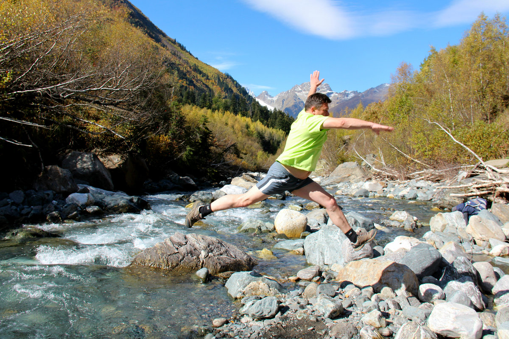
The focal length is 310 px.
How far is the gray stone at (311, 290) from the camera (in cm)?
446.5
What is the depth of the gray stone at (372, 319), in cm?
359.2
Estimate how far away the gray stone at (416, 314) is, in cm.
374.4
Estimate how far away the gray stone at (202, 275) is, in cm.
521.9
